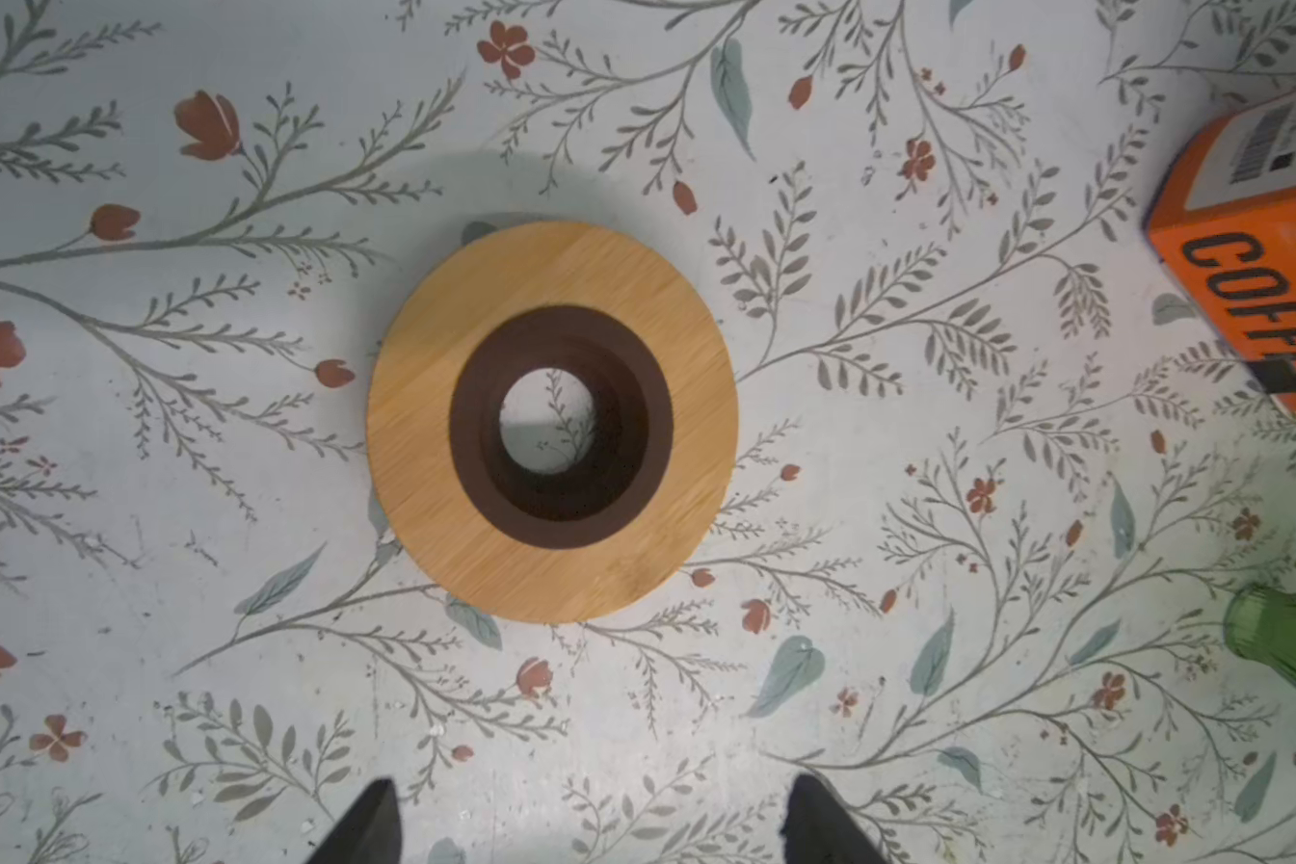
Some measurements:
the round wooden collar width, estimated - 0.099 m
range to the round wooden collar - 0.167 m
